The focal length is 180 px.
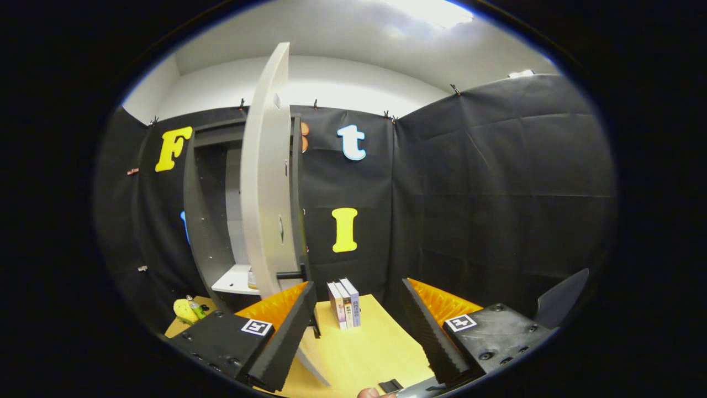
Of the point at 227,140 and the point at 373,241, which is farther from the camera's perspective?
the point at 373,241

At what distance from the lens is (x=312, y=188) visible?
3.398 ft

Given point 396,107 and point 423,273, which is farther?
point 396,107

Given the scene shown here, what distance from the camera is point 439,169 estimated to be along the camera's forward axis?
34.83 inches

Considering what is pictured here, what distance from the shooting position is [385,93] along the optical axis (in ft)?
4.04

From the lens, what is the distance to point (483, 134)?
616 mm

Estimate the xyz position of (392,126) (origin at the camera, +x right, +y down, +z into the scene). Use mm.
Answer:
(260, -687, 1221)

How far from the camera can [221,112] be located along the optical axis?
2.489 ft

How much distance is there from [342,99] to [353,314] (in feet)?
4.95

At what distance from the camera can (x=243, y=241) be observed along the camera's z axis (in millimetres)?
677

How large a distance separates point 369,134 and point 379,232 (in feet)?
2.57

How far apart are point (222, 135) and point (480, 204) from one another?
1.07 meters

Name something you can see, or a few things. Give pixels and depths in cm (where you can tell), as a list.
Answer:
- black cloth wall (497, 193): 60.2 cm
- white ceiling (359, 33)
- yellow tabletop (364, 354)
- small bottle (195, 307)

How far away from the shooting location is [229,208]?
650 mm

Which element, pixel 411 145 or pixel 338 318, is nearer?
pixel 338 318

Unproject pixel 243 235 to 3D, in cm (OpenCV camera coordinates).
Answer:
(-50.7, 14.9, 67.5)

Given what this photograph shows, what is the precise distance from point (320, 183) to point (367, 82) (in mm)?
1089

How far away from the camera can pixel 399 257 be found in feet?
3.90
